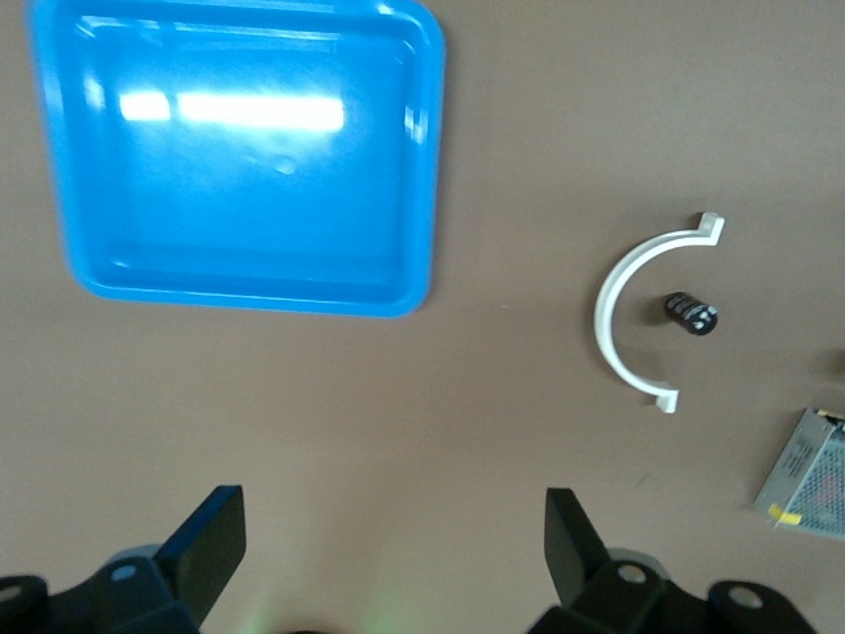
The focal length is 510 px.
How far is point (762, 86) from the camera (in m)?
0.44
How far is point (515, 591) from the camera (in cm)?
62.4
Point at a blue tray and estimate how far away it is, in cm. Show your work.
Pixel: (244, 144)
Opposite edges: (50, 158), (436, 158)
Size in the image = 436 - 50 = 386 px
True size ~ 33.4 cm
Distance from the camera = focal length * true size / size in the image = 510 * 33.4 / 386 = 44.1 cm
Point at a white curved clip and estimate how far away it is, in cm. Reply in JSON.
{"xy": [705, 237], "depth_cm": 46.1}
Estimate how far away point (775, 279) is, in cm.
49.5
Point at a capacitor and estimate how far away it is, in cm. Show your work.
Pixel: (688, 311)
Opposite edges: (666, 301), (714, 326)
Size in the image = sqrt((714 - 666)**2 + (326 - 301)**2) = 54 px
True size ~ 4.9 cm
Distance from the camera = focal length * true size / size in the image = 510 * 4.9 / 54 = 46.3 cm
